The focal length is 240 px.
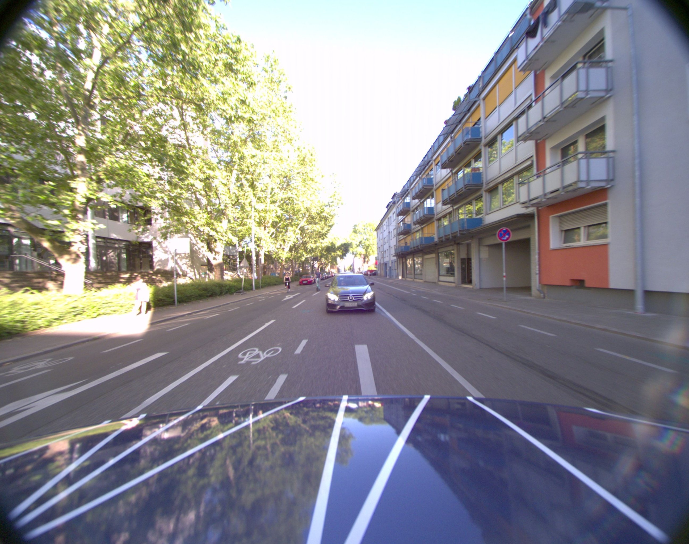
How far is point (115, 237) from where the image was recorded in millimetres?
22886

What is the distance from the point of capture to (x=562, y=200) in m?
8.49

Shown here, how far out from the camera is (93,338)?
6.96 meters

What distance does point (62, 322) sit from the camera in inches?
300

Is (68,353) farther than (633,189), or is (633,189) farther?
(633,189)

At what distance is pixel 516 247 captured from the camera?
16.0m

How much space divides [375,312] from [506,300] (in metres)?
6.07

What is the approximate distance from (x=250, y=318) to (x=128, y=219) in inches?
989

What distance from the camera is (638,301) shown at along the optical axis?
6.69 metres

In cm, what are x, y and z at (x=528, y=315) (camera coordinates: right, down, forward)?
(615, 137, 815)

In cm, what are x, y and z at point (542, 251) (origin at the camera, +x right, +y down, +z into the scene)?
(829, -97, 1018)

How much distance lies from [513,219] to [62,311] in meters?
17.2

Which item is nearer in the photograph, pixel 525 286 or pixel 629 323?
pixel 629 323

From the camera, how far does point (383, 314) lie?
9.17 metres

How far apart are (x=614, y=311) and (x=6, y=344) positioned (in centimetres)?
1744

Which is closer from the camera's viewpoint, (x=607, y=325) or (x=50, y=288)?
(x=607, y=325)

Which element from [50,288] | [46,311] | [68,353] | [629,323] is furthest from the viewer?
[50,288]

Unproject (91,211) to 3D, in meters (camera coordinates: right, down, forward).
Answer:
(-10.31, -2.58, 9.81)

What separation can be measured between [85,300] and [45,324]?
5.58 feet

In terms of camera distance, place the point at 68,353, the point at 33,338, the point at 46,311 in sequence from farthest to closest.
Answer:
the point at 46,311 → the point at 33,338 → the point at 68,353

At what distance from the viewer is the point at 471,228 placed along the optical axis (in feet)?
48.0

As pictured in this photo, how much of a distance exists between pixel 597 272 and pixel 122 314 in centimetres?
1743

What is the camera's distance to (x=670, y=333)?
5.45 metres
